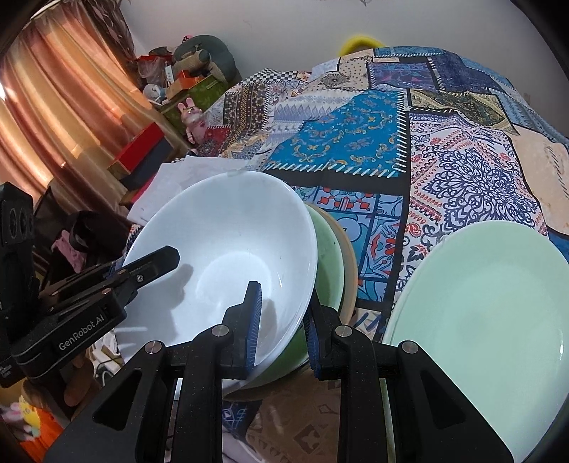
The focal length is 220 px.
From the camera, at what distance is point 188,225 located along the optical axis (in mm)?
163

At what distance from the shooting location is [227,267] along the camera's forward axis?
16.0 cm

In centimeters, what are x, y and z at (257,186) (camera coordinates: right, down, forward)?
(-1.4, -3.3, 14.1)

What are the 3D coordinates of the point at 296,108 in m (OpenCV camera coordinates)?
(0.044, -0.315, 0.473)

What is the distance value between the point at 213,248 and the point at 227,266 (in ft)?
0.07

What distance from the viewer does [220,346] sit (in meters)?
0.07

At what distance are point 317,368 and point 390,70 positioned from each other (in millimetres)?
720

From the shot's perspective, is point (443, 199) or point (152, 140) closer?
point (443, 199)

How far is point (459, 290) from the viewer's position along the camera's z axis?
105mm

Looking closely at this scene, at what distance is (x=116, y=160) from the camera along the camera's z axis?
2.303ft

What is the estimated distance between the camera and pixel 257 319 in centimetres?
9.6

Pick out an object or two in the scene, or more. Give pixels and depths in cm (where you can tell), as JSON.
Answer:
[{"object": "white bowl", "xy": [220, 256], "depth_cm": 16.6}, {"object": "green bowl", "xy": [329, 256], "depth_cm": 12.8}, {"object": "green plate", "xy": [490, 313]}]

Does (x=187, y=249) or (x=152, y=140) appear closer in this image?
(x=187, y=249)

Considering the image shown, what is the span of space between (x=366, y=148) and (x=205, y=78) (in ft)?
4.77

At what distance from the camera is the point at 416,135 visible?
0.744 ft

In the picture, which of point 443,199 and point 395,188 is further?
point 395,188

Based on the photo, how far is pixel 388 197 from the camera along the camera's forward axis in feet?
0.65

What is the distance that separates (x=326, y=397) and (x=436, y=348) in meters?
0.08
